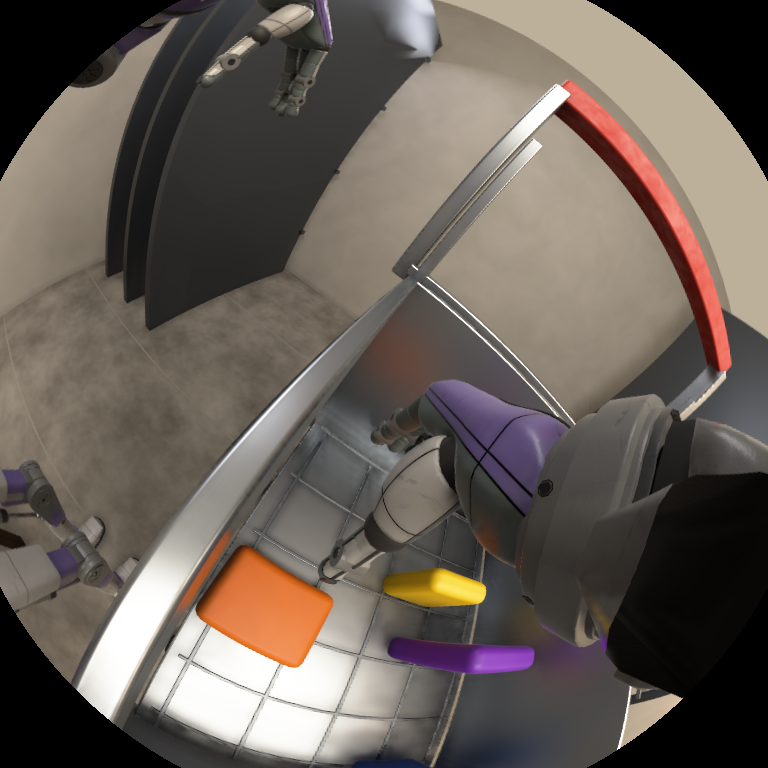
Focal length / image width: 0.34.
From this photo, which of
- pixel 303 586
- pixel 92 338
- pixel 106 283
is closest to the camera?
pixel 303 586

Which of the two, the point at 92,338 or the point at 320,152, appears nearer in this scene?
the point at 92,338

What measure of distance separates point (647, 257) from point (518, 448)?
2402 mm

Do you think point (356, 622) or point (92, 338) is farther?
point (92, 338)

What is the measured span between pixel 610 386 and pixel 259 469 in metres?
2.627

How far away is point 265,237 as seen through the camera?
140.1 centimetres

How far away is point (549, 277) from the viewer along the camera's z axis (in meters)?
1.492

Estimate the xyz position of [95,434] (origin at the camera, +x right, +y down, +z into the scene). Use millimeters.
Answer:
(-1138, 199, 561)

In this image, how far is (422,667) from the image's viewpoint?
0.327m

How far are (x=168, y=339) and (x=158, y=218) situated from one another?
2.077ft

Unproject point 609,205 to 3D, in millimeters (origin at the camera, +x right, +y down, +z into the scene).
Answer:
(1572, -1244, 1024)

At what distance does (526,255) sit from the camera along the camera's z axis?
1470 millimetres

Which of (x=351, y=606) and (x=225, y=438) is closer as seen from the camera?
(x=351, y=606)

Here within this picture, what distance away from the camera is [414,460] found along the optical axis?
9.0cm

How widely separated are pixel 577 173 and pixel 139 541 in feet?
9.676

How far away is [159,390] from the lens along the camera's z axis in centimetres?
86.3

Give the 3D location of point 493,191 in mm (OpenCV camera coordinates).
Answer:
(159, -279, 285)

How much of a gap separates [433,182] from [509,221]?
1.887 feet

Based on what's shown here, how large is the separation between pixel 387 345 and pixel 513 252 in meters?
1.590

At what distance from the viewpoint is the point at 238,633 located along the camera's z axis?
222 mm

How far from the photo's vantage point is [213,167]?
25.38 inches

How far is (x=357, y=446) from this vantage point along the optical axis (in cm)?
64.4

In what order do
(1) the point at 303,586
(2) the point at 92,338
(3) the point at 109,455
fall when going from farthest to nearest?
1. (2) the point at 92,338
2. (3) the point at 109,455
3. (1) the point at 303,586
